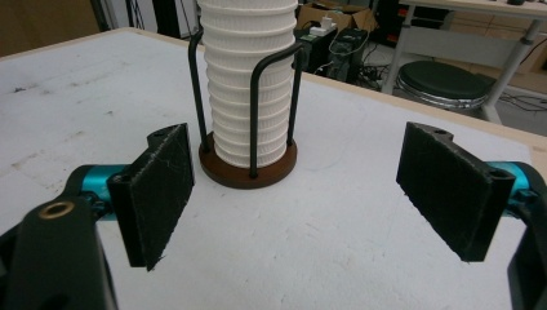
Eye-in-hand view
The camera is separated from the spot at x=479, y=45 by 148.7 cm.
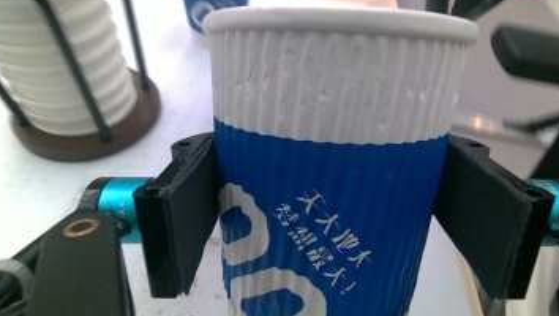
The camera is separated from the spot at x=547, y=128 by 121.9 cm.
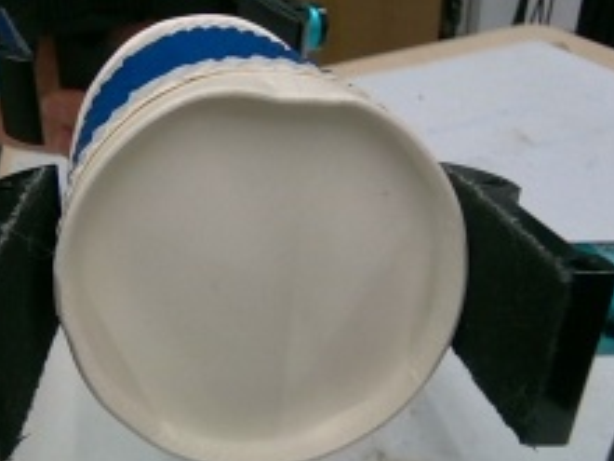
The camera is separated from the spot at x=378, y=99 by 54.2 cm.
